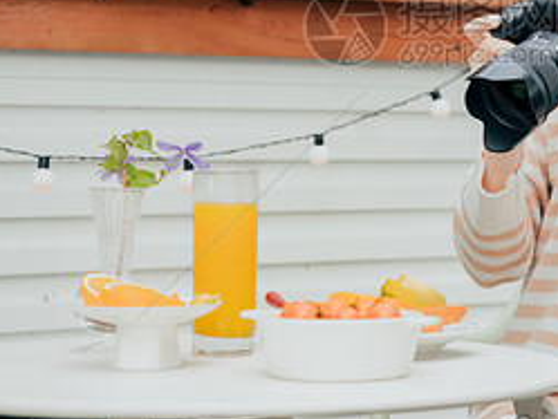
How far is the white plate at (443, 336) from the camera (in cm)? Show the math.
Edges: (417, 345), (477, 326)
Actual size: about 7.7 cm
Size in pixels = sqrt((477 - 417)^2 + (345 - 326)^2) = 63 px
Focal length: about 1460 px
Distance from the camera = focal length * actual size / size in pixels = 1460 * 7.7 / 63 = 178.4 cm
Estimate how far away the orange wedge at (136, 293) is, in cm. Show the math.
Edges: (81, 296), (184, 299)
Actual size: about 11.9 cm
Size in pixels = sqrt((184 - 81)^2 + (299 - 296)^2) = 103 px
Distance from the camera = focal length * actual size / size in pixels = 1460 * 11.9 / 103 = 168.7 cm
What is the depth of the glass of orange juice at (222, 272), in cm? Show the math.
Edges: (226, 169), (222, 353)
Actual size: about 22.7 cm
Size in pixels = sqrt((226 - 222)^2 + (353 - 169)^2) = 184 px
Distance from the camera = focal length * actual size / size in pixels = 1460 * 22.7 / 184 = 180.1 cm
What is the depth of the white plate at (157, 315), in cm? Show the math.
Edges: (77, 311), (220, 306)
Actual size: about 16.1 cm
Size in pixels = sqrt((220 - 77)^2 + (311 - 306)^2) = 143 px
Distance from the camera = focal length * actual size / size in pixels = 1460 * 16.1 / 143 = 164.4 cm
